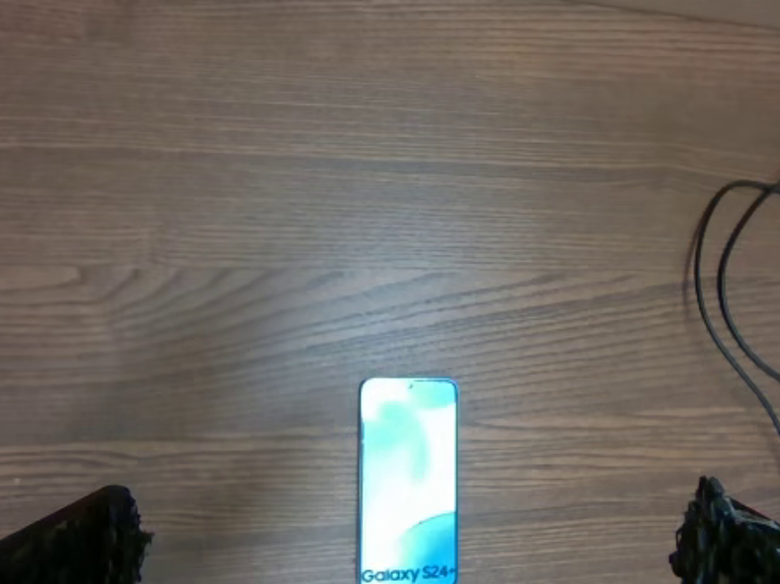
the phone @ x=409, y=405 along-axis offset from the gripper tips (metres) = 0.294
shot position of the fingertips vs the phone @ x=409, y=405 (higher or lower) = lower
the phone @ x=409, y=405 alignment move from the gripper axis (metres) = left 0.009; down 0.181
